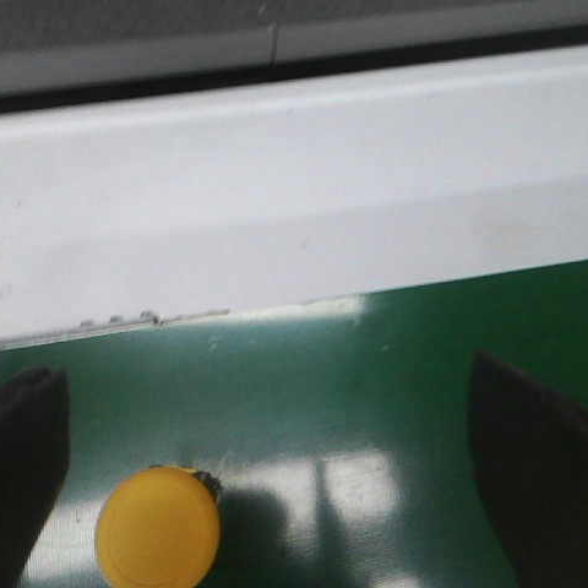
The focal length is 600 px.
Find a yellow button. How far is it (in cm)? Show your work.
Pixel: (159, 526)
Edges: (97, 527), (218, 527)
Apparent size = 218 - 97 = 121 px
Real size: about 3.0 cm
Distance = focal length * real size / apparent size = 600 * 3.0 / 121 = 14.9 cm
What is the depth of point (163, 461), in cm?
26.2
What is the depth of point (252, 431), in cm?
26.6
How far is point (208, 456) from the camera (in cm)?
26.3
